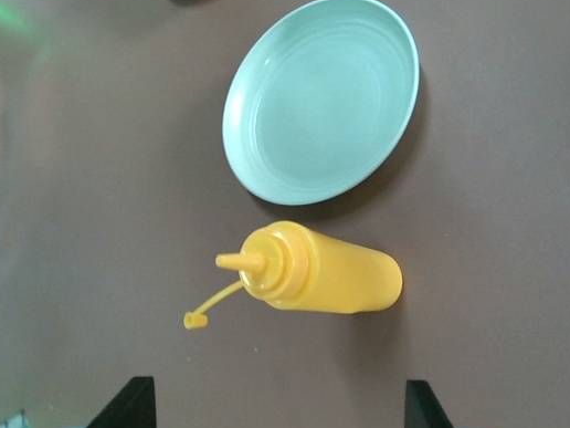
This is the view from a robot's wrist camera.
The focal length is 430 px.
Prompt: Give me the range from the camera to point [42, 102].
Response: 71.5 centimeters

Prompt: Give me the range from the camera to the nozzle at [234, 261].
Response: 22.1 centimeters

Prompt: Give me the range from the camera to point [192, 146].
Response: 49.7 centimeters

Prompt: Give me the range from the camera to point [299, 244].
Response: 20.4 centimeters

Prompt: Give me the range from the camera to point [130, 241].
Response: 51.6 centimeters

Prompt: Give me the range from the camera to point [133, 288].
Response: 49.5 centimeters

